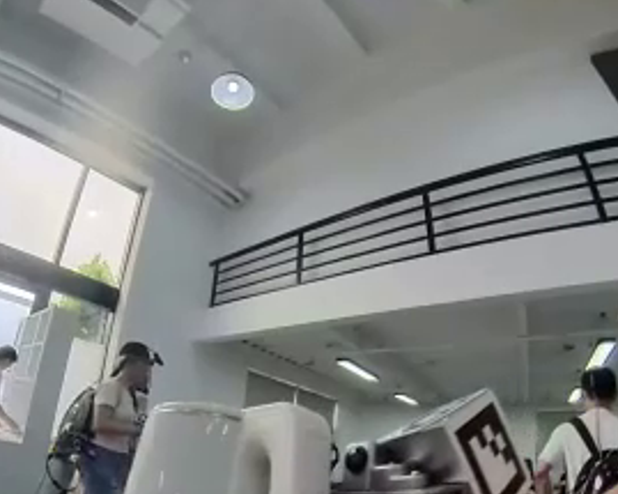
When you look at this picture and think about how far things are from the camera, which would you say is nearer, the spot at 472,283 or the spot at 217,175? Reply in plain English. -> Comparing how far the spot at 472,283 and the spot at 217,175 are from the camera, the nearer is the spot at 472,283.
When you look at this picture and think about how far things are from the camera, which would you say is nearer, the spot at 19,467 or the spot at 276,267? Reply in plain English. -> Comparing how far the spot at 19,467 and the spot at 276,267 are from the camera, the nearer is the spot at 19,467.
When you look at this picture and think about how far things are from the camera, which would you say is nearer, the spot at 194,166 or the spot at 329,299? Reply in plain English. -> Comparing how far the spot at 194,166 and the spot at 329,299 are from the camera, the nearer is the spot at 329,299.
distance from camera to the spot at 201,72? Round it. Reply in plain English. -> From the viewpoint of this photo, the spot at 201,72 is 413 cm away.
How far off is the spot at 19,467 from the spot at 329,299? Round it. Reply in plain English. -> Measured point to point, the spot at 329,299 and the spot at 19,467 are 297 cm apart.
